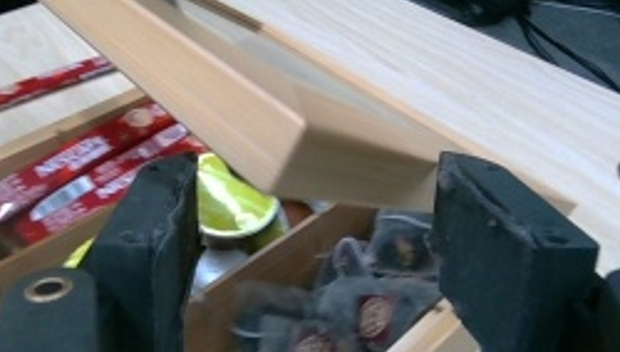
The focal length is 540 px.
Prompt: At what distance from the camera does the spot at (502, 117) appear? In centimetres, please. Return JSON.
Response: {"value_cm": 44.6}

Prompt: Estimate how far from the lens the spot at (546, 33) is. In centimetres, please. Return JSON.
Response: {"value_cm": 183.9}

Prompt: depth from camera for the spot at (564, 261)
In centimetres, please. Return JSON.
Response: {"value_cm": 7.2}

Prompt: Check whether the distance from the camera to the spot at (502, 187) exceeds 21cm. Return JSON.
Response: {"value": false}

